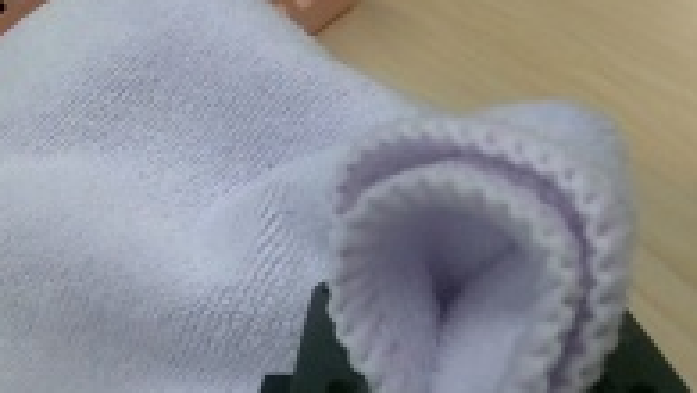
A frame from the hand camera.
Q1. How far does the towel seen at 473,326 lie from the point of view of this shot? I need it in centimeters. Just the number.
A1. 8.4

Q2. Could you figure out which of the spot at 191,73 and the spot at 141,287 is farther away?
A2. spot at 191,73

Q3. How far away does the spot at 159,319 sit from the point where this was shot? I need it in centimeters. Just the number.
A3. 13.2

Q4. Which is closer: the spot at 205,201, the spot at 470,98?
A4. spot at 205,201

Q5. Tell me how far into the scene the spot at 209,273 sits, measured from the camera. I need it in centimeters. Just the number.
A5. 13.2

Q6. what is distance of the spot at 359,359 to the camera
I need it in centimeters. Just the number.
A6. 8.1

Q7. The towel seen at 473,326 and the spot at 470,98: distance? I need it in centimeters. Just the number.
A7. 26.7

